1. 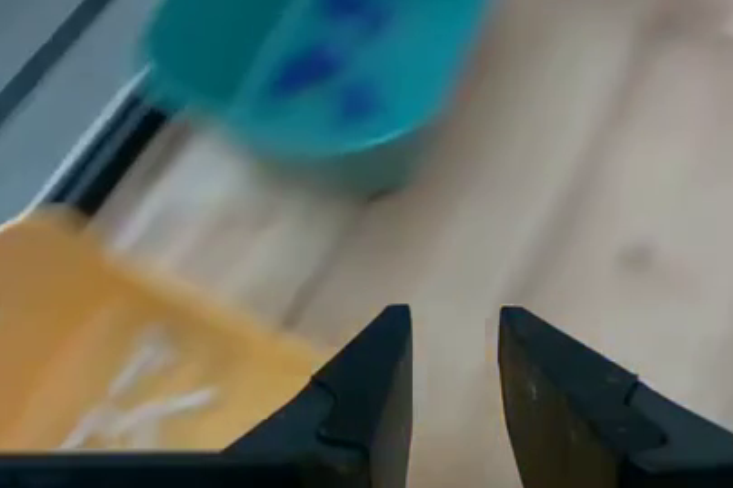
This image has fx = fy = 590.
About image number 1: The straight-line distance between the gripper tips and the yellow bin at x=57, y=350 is 26.9 centimeters.
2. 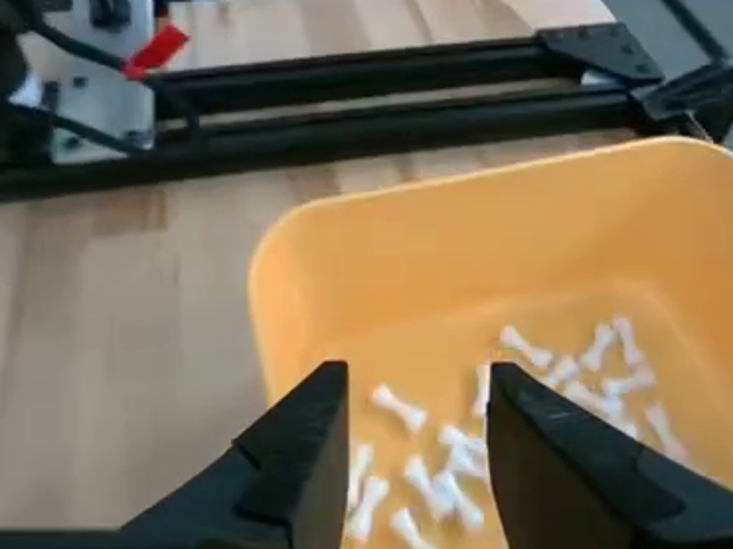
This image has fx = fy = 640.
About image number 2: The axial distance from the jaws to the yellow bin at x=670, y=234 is 17.6 centimeters.
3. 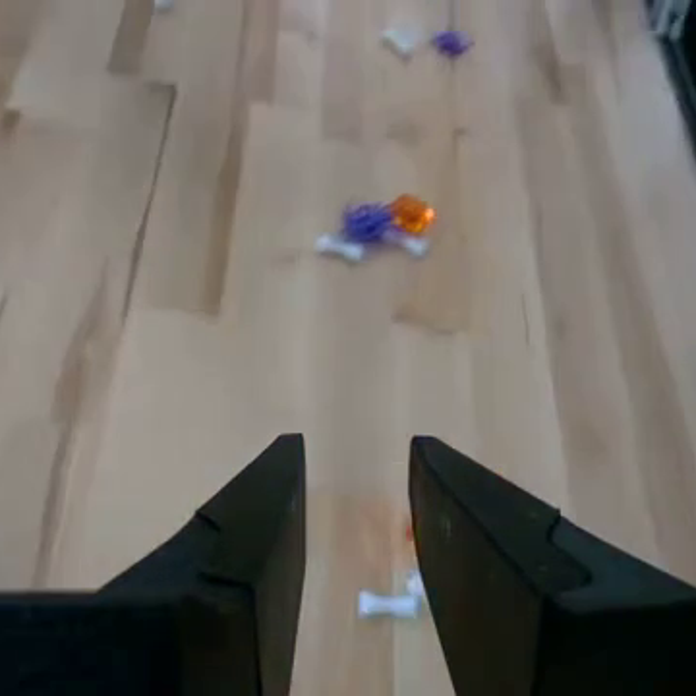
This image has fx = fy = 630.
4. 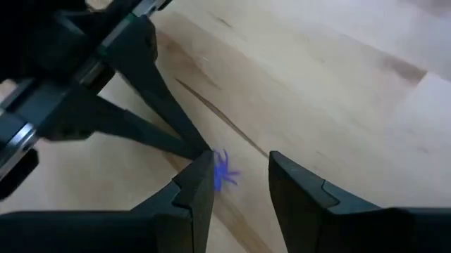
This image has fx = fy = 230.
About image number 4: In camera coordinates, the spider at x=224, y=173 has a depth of 13.7 centimeters.
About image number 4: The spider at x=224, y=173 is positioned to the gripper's left.
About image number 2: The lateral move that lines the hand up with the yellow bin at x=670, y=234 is 12.2 centimeters right.
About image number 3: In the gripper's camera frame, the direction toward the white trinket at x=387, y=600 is down.
